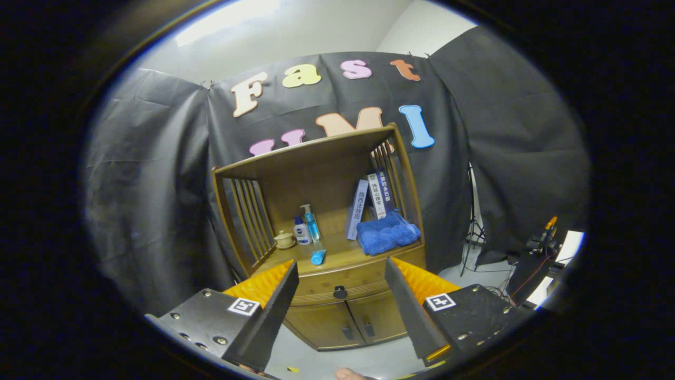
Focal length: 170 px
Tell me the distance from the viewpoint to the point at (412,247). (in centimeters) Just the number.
42.2
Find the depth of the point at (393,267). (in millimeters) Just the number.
125
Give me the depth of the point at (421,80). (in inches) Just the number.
34.3
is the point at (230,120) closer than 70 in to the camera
yes
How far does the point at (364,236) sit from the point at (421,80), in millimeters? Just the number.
1279
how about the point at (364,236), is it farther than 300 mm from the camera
yes
